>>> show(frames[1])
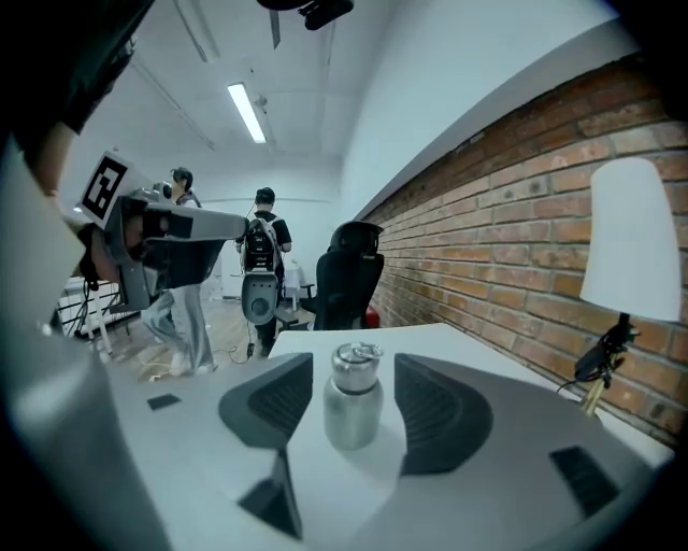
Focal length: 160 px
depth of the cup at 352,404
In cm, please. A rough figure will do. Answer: 14
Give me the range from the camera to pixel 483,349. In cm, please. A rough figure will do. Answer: 38
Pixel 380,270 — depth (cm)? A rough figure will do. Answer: 104
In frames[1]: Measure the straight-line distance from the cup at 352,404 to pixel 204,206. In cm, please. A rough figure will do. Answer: 487
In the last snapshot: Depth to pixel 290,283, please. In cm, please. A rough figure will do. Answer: 303
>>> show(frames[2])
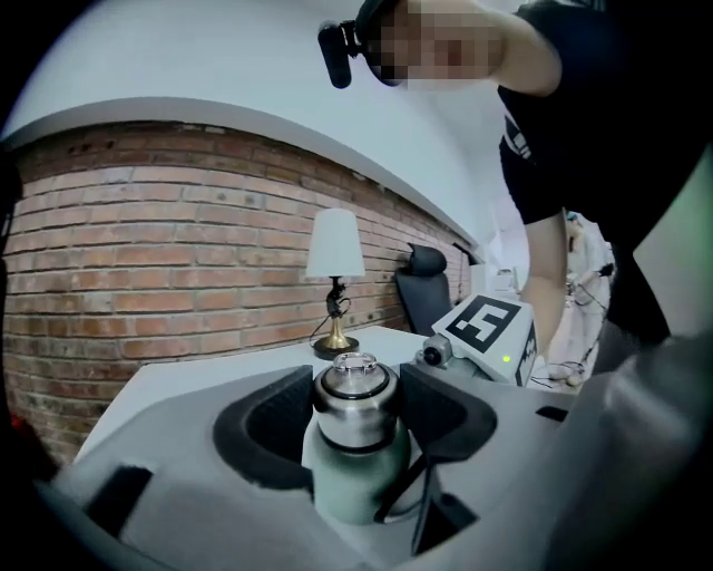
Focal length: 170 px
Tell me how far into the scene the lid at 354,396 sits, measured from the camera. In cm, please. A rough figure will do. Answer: 7
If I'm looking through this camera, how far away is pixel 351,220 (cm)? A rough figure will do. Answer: 43
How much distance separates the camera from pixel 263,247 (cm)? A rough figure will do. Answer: 47
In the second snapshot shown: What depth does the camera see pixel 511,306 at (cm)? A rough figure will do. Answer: 12
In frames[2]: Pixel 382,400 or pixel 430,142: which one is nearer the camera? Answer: pixel 382,400
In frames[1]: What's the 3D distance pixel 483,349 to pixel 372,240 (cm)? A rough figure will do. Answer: 67
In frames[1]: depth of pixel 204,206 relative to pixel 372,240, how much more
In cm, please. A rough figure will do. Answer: 217
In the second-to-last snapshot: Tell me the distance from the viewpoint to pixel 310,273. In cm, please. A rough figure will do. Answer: 356
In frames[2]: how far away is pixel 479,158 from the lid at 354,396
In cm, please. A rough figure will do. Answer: 280
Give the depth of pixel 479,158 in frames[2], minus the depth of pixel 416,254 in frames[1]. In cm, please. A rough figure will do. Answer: 77
